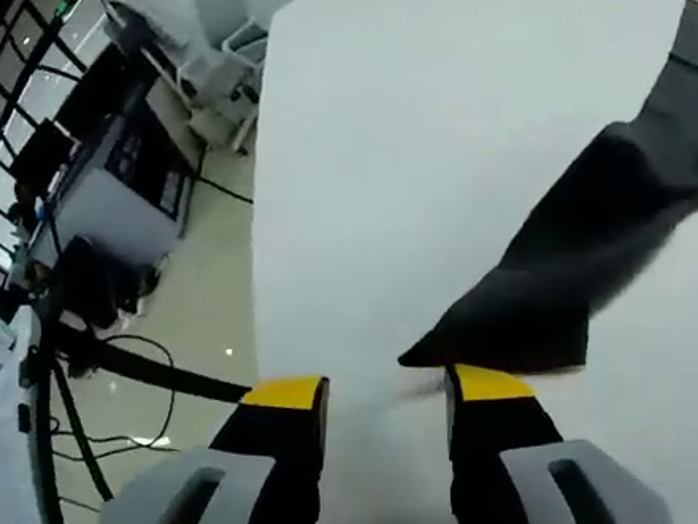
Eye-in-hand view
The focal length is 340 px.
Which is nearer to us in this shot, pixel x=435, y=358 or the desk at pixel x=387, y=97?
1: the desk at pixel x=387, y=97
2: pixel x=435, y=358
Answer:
2: pixel x=435, y=358
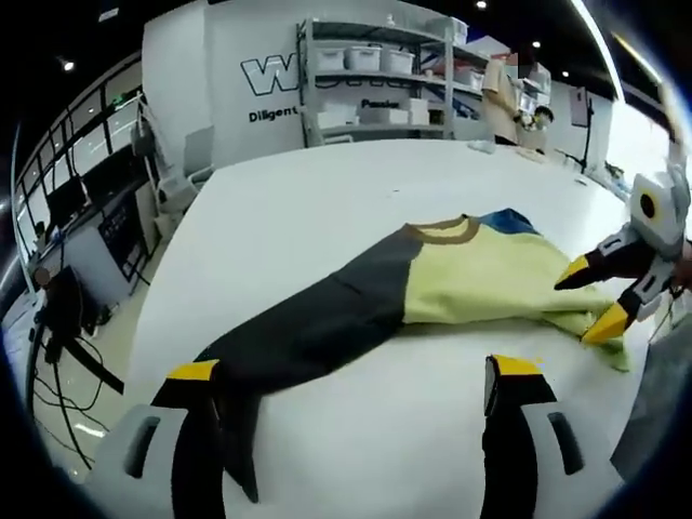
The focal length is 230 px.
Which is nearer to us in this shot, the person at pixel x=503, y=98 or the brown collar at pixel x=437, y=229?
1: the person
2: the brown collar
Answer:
2: the brown collar
